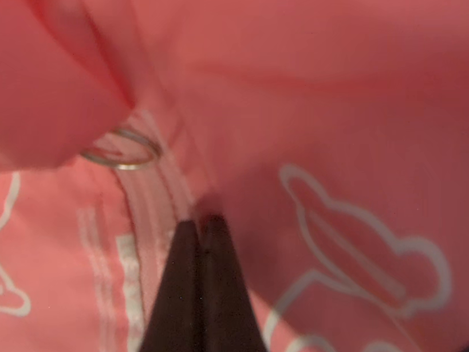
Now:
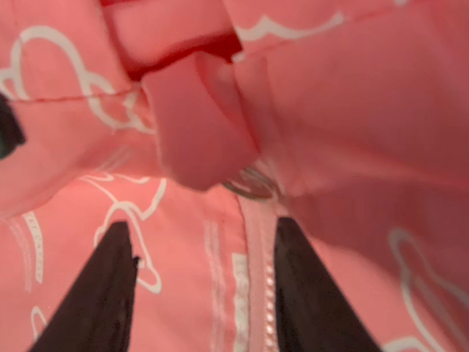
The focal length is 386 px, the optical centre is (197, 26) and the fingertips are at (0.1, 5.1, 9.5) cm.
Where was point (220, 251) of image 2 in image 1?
[100, 240]
